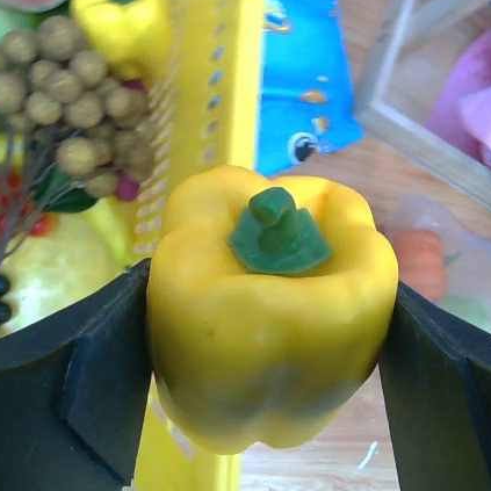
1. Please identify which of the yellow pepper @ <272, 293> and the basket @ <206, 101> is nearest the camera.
The yellow pepper
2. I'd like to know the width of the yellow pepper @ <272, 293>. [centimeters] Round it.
6 cm
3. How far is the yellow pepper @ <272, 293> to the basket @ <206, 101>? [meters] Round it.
0.20 m
